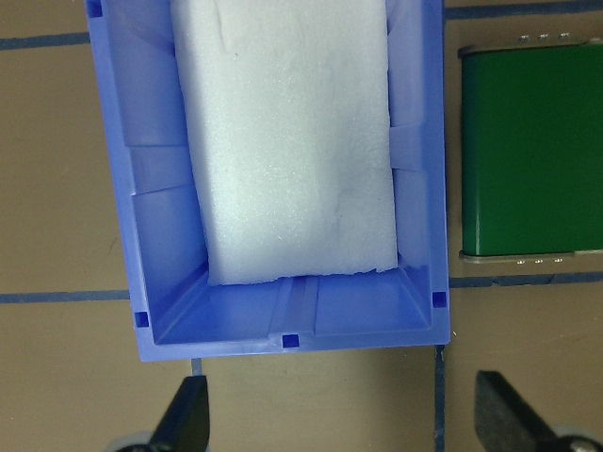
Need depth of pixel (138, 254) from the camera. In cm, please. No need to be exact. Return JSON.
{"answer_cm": 28}
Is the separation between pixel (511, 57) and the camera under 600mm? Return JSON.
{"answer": true}
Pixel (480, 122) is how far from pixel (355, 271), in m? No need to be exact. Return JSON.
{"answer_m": 0.16}
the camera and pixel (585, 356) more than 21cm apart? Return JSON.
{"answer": true}
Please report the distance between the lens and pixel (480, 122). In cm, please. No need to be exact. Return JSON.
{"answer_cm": 32}
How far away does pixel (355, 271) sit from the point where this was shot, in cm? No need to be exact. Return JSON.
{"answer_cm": 38}
